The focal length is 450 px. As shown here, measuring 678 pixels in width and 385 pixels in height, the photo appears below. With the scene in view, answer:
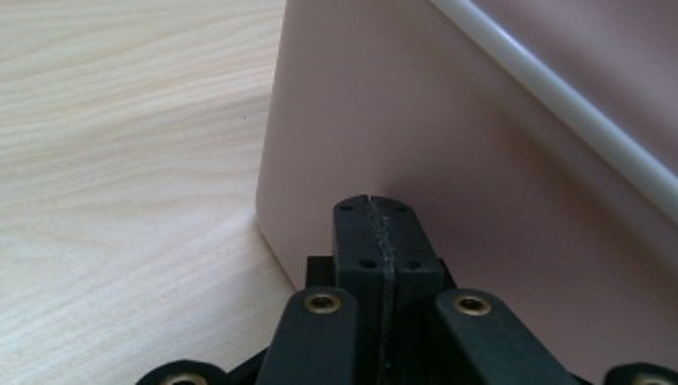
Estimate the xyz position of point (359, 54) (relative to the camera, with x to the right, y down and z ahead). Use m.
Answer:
(0.005, -0.031, 0.101)

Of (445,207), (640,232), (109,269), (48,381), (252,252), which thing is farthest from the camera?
(252,252)

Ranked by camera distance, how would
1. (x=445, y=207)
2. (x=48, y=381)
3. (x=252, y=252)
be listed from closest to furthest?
(x=445, y=207), (x=48, y=381), (x=252, y=252)

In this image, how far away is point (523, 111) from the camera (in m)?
0.075

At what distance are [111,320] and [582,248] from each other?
0.480 ft

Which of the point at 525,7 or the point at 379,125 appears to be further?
the point at 379,125

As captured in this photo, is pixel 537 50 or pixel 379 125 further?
pixel 379 125

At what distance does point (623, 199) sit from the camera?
6.6cm

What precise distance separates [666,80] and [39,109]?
0.228 metres

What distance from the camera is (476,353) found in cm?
6.1

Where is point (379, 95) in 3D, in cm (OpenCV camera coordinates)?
(0.9, -2.1, 9.9)

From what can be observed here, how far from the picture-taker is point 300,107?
0.138 m

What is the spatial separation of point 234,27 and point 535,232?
24.7 centimetres

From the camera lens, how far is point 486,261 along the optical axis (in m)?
0.088

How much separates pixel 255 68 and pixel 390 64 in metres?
0.179

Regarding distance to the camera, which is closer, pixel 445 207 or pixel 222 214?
pixel 445 207

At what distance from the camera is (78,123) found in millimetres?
200

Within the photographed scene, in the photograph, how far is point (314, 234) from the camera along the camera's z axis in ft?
0.509

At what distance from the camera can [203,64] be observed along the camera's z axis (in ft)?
0.813

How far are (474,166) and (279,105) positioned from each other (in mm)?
84

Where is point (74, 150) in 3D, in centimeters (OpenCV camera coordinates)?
(-11.4, -1.8, 19.1)

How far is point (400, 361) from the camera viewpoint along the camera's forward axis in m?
0.080

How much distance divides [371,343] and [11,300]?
0.135 meters
